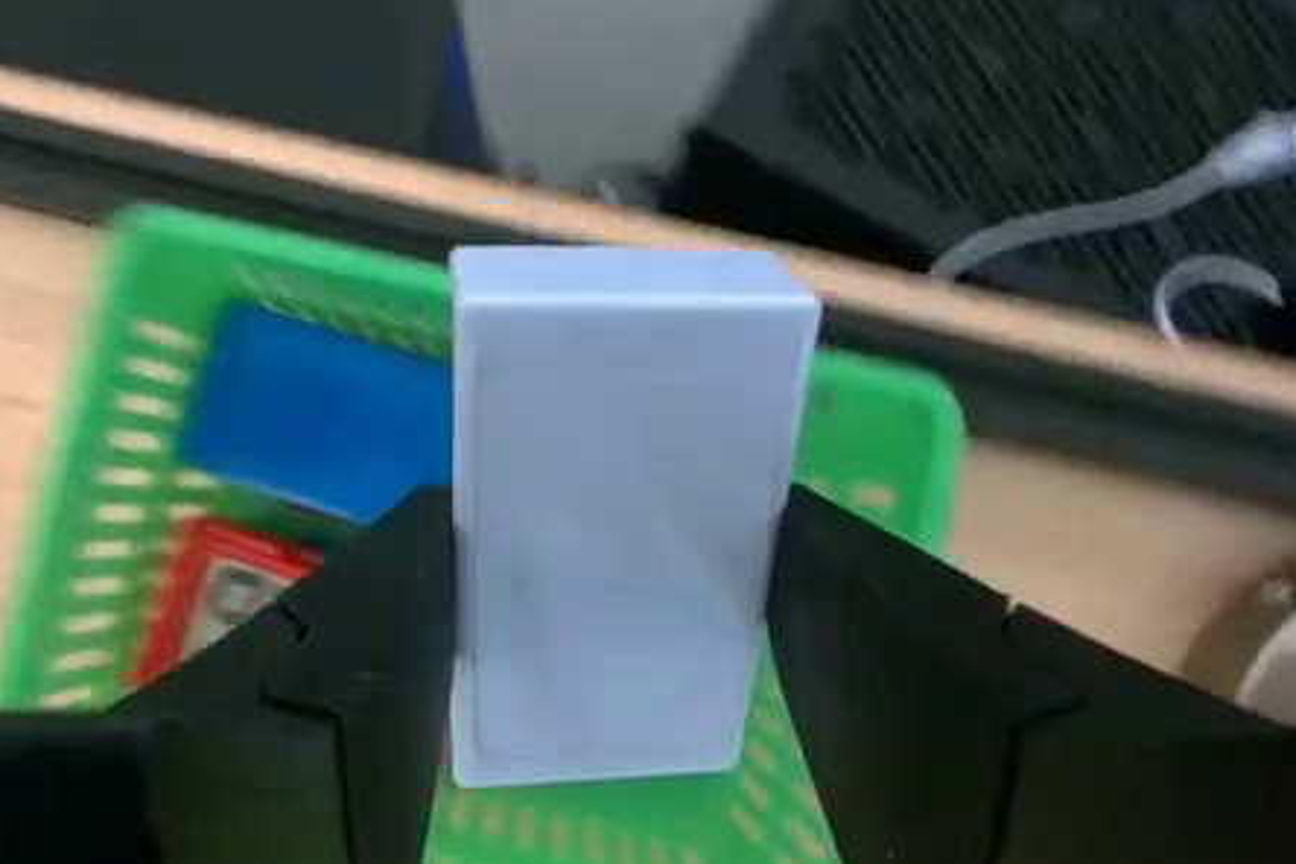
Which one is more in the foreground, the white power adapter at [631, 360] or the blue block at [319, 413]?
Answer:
the white power adapter
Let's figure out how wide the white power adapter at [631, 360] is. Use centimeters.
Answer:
about 3.4 cm
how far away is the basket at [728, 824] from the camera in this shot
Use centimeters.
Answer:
about 19.7 cm
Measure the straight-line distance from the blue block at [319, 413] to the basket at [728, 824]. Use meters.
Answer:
about 0.121 m
